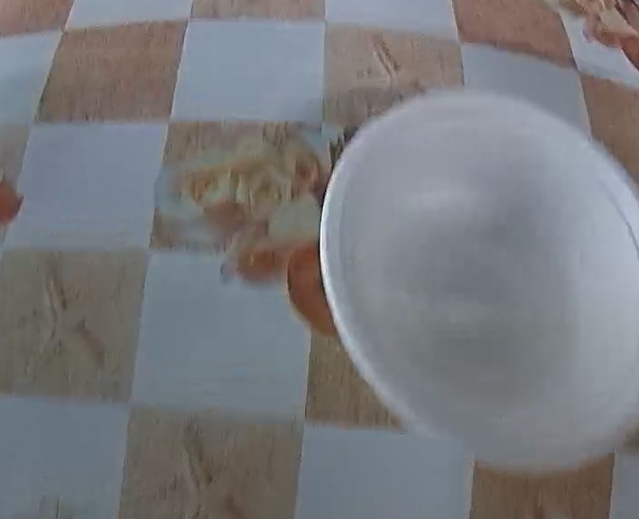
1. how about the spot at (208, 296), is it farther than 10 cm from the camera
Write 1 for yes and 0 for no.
1
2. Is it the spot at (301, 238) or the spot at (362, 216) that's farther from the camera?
the spot at (301, 238)
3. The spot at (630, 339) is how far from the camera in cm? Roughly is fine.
19 cm
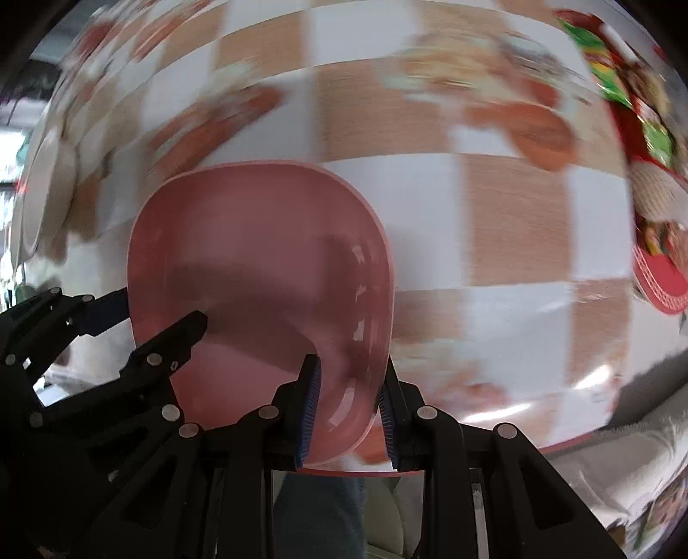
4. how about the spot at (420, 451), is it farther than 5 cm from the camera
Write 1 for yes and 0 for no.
1
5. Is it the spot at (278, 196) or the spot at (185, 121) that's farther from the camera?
the spot at (185, 121)
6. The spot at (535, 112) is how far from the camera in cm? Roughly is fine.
11 cm
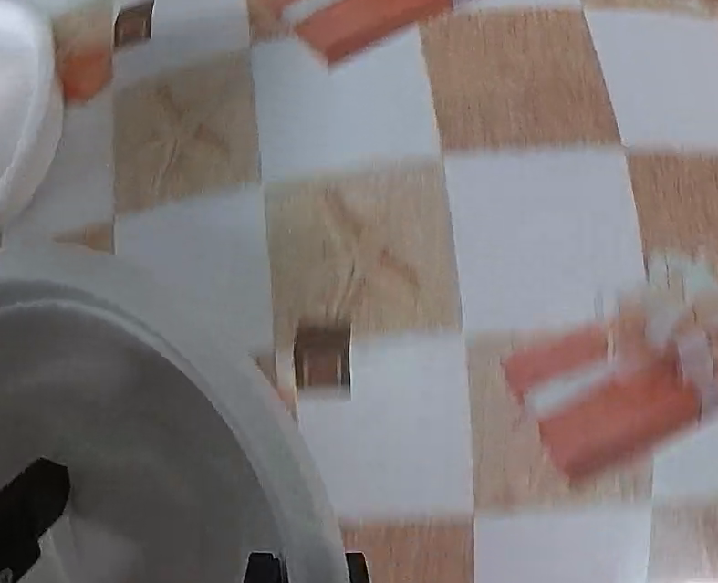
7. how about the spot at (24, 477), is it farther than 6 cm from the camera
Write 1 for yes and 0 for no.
1
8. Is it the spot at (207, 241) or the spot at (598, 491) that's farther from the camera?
the spot at (207, 241)
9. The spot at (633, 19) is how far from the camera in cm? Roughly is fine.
21 cm
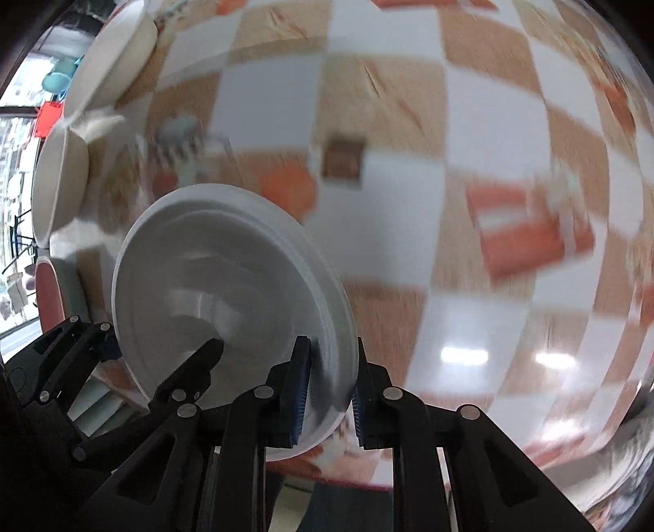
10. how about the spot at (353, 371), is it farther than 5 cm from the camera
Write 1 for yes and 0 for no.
1
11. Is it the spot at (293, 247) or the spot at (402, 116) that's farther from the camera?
the spot at (402, 116)
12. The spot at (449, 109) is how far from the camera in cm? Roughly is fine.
15 cm
